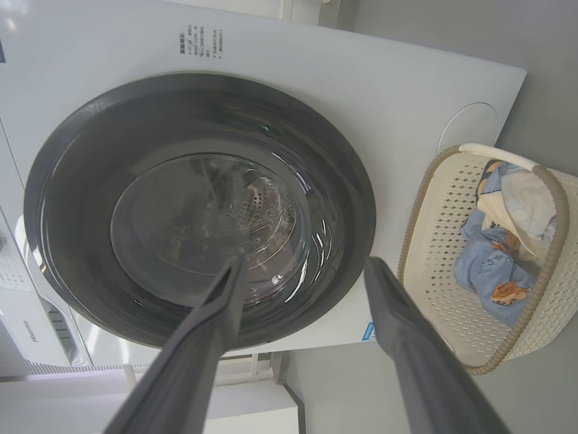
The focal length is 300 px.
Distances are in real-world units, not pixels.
Query: Point <223, 125> is how far from point <244, 342>?
Result: approx. 0.400 metres
Query: What's the depth of point <244, 342> in this frame?
Result: approx. 0.555 metres
Query: Do you think point <275, 34> or point <254, 209> is closer to the camera?
Result: point <275, 34>
Query: Give me the depth of point <503, 51>.
Result: approx. 0.504 metres
Query: I'd like to know the distance between point <350, 363> and point <275, 34>.
Result: approx. 1.061 metres
Query: How much is the distance from point <549, 106> to point <503, 51>?
Result: approx. 0.145 metres
Query: Compare point <223, 125> with point <350, 363>: which one is closer to the camera?
Result: point <223, 125>
Query: Report the depth value at point <549, 106>.
Result: approx. 0.425 metres
